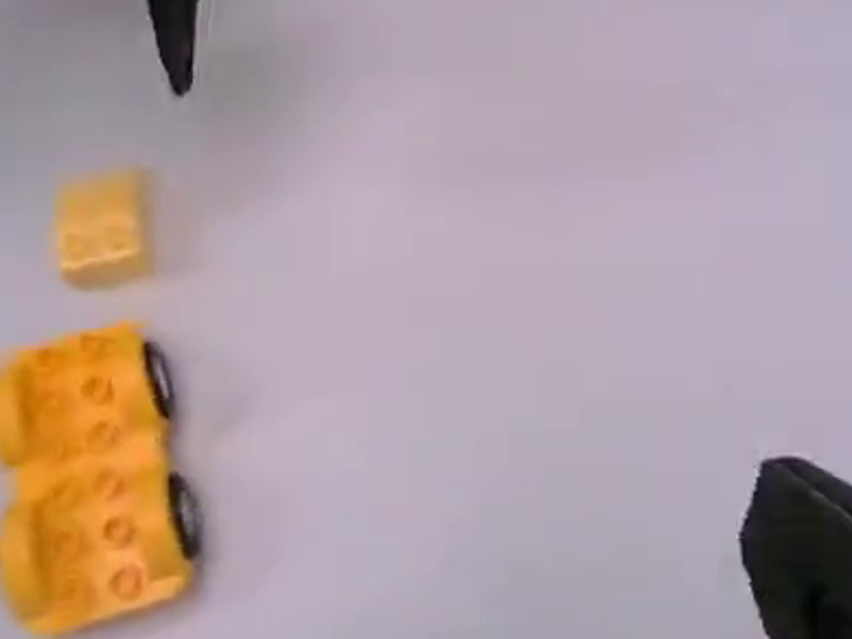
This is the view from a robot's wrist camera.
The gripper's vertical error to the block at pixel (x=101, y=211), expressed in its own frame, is 3.0 inches down.
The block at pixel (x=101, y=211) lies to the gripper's left.
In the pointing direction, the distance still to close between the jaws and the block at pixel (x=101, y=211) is 8.9 inches.
